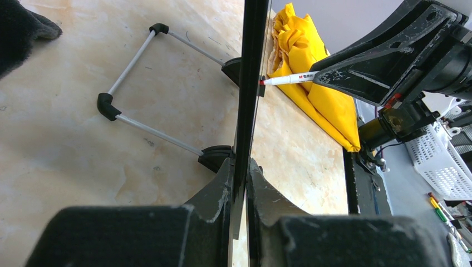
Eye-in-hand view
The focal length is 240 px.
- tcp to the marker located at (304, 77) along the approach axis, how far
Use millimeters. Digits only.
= 134
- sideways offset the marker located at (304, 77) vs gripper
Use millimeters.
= right: 70
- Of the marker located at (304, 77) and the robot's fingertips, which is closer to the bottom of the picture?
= the robot's fingertips
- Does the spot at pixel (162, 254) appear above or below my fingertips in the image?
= below
